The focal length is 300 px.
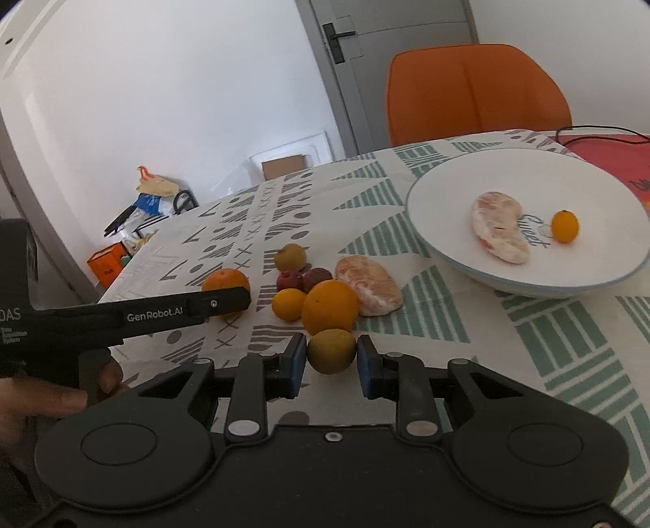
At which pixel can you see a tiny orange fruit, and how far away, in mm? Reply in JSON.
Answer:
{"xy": [564, 225], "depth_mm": 178}

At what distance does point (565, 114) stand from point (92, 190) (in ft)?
8.859

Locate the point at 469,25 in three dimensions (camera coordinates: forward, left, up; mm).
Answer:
(1099, -718, 1286)

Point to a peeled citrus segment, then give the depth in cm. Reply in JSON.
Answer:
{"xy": [369, 290], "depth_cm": 19.8}

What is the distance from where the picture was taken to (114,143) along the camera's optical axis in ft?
4.967

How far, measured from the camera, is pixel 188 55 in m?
1.234

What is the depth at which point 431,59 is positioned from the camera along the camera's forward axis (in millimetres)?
568

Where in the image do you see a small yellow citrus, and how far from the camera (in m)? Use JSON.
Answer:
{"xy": [288, 304], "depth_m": 0.213}

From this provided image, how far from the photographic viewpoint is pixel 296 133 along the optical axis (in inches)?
61.11

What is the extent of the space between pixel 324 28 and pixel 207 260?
1.471m

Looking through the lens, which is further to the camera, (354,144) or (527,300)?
(354,144)

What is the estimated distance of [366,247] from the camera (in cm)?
25.8

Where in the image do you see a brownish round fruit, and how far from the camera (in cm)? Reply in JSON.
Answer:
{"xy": [290, 256], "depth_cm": 25.5}

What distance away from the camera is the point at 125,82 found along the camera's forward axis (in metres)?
1.276

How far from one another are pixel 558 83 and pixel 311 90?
119.0cm

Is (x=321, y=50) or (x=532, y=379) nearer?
(x=532, y=379)

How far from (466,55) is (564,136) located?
0.380m

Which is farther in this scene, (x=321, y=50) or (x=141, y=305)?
(x=321, y=50)

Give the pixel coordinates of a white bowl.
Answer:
(449,256)

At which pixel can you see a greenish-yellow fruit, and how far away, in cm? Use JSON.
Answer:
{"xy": [331, 351], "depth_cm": 12.5}

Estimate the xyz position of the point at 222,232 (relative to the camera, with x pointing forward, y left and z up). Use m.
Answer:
(0.384, 0.148, 0.047)

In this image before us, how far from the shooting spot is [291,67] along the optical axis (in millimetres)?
1320

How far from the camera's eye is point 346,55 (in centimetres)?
127.2
